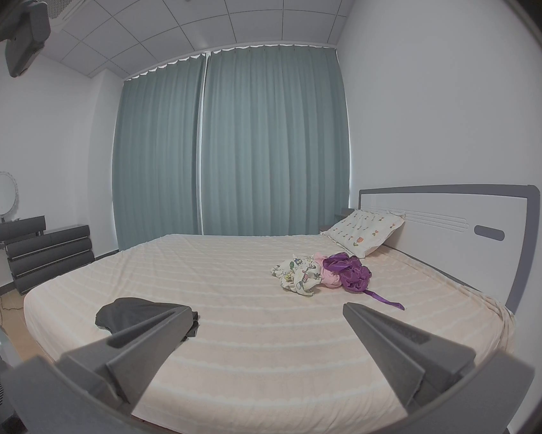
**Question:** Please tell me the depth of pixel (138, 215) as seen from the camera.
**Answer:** 193.8 cm

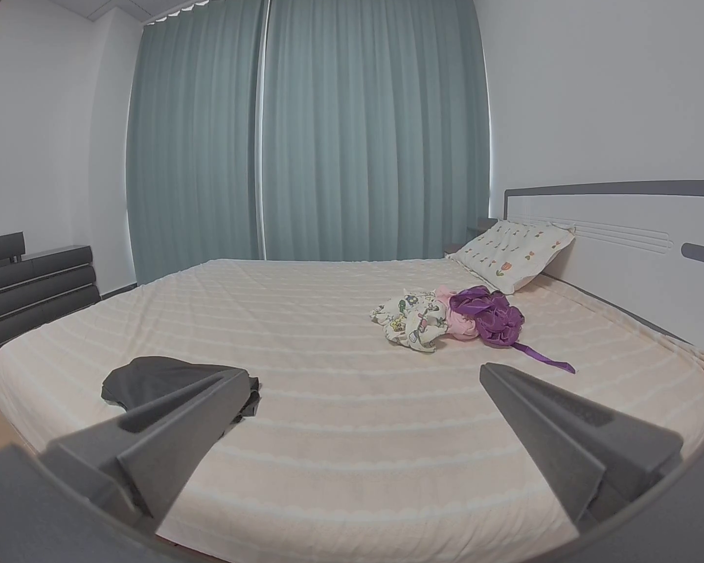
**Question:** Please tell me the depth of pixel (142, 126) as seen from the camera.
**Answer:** 172.9 cm

